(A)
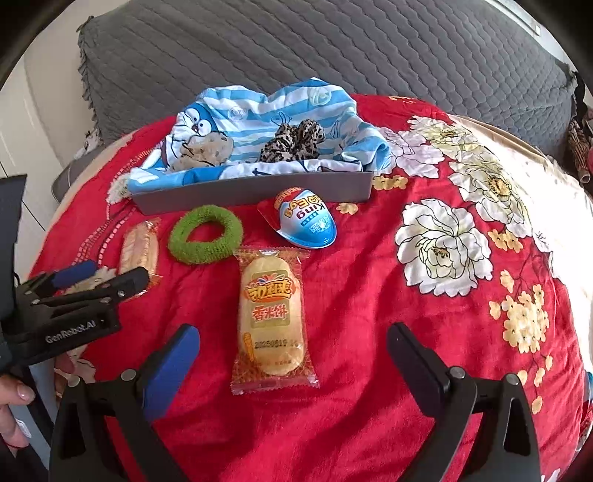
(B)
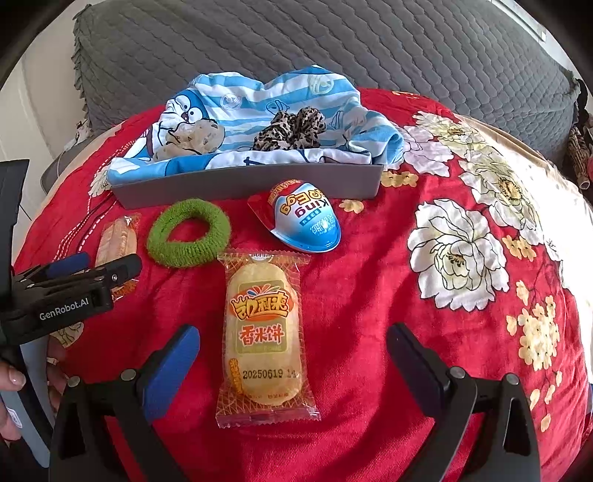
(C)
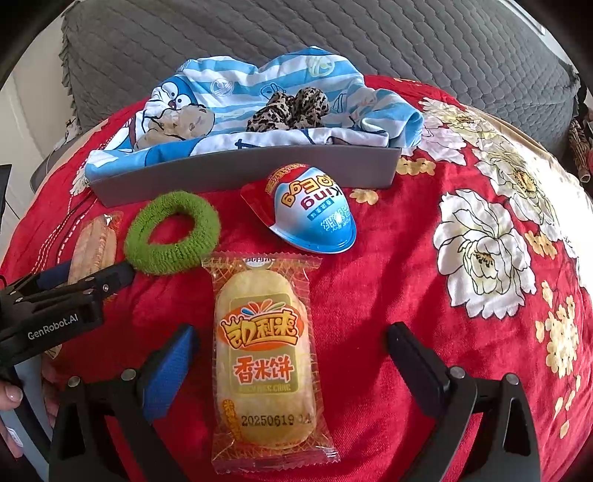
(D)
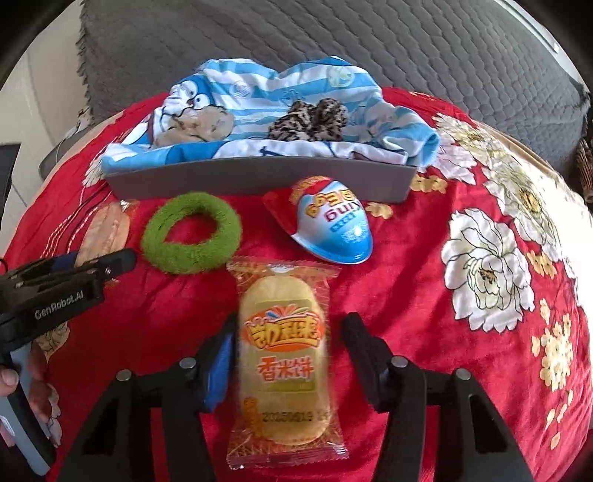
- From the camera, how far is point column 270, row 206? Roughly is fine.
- about 0.15 meters
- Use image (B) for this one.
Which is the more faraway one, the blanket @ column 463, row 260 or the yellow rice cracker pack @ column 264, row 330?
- the blanket
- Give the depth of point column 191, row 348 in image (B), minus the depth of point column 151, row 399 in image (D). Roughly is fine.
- 0.04 meters
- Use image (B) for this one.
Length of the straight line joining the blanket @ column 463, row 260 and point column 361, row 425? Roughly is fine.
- about 0.14 meters
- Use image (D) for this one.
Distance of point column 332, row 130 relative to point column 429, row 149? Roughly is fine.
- about 0.10 meters
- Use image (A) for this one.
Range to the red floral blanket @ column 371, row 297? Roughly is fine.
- about 0.17 meters
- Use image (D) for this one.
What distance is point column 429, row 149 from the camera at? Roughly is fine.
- about 0.13 meters
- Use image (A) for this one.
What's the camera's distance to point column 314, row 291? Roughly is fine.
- about 0.17 meters
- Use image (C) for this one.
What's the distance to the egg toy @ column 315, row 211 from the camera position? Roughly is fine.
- about 0.11 meters
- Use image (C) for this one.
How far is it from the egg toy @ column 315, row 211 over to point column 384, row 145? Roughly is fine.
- about 0.08 meters
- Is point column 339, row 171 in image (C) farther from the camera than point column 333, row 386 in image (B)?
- yes
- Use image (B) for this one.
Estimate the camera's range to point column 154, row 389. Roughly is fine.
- about 0.06 meters
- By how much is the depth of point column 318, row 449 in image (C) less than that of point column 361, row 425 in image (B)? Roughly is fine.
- 0.03 meters
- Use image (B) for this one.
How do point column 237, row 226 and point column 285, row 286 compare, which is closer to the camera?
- point column 285, row 286
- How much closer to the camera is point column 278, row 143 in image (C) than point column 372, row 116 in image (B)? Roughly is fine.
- 0.03 meters
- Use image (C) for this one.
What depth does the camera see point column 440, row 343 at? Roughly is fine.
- about 0.10 meters
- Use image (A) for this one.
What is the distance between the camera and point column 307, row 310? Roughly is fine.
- about 0.17 meters
